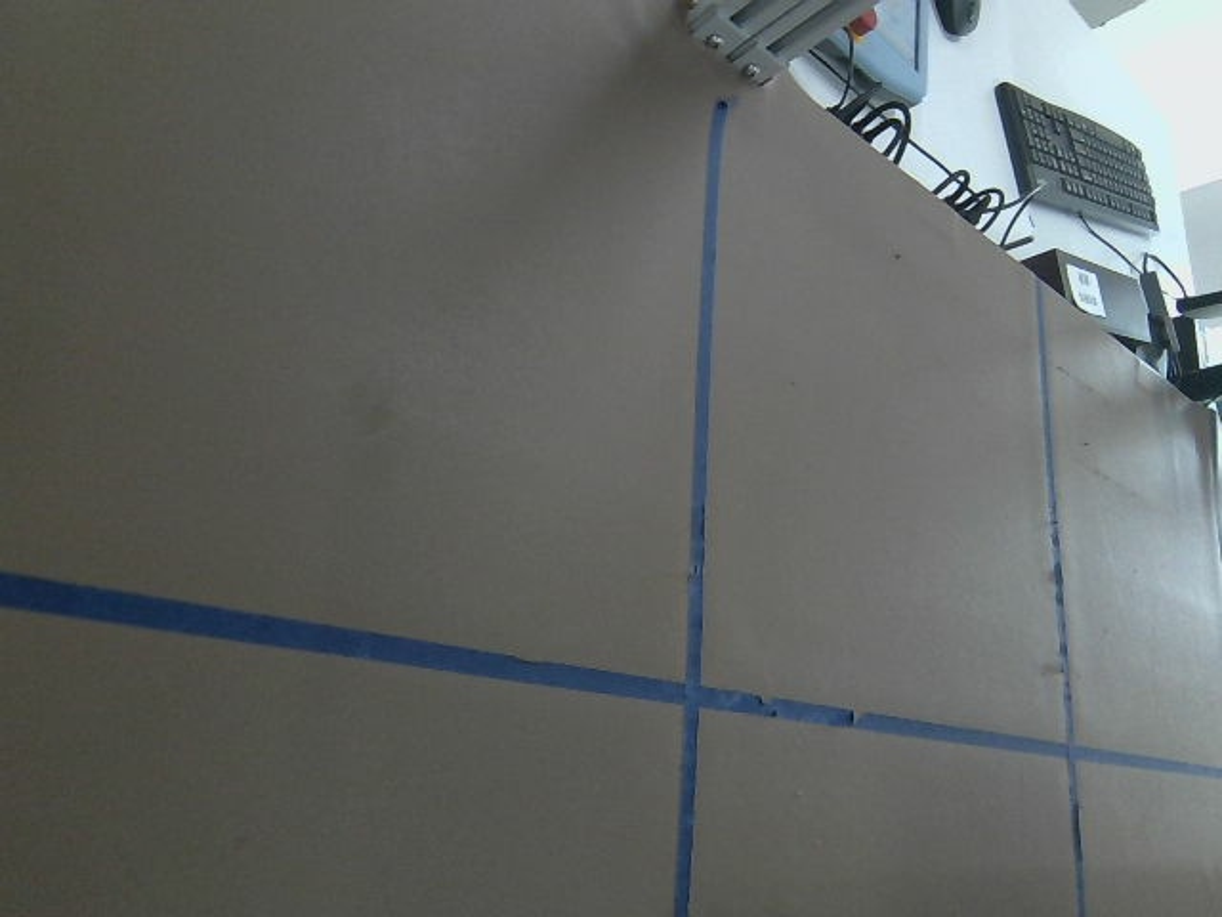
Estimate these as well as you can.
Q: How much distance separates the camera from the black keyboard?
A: approx. 116.8 centimeters
